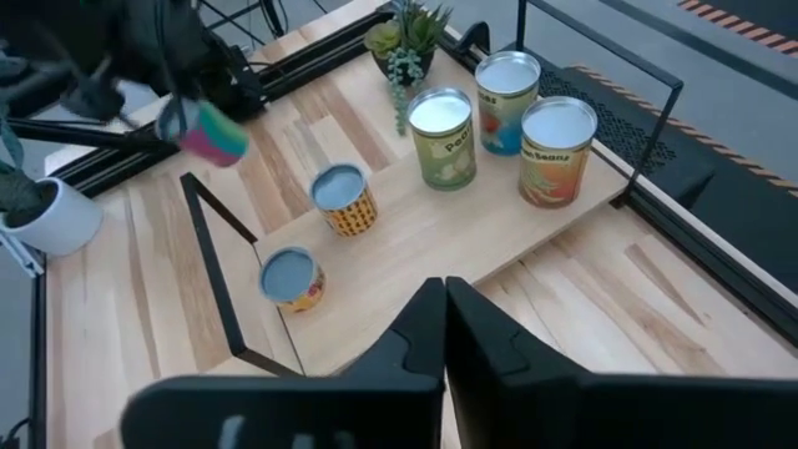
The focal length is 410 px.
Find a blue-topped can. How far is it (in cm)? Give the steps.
Location: (508, 70)
Opposite edges: (508, 51), (508, 155)
Size in pixels = 155 - 51 = 104 px
Actual size: about 11.5 cm
Depth = focal length * actual size / size in pixels = 410 * 11.5 / 104 = 45.3 cm
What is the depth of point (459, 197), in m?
0.478
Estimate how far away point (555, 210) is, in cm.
44.5
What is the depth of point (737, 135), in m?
1.499
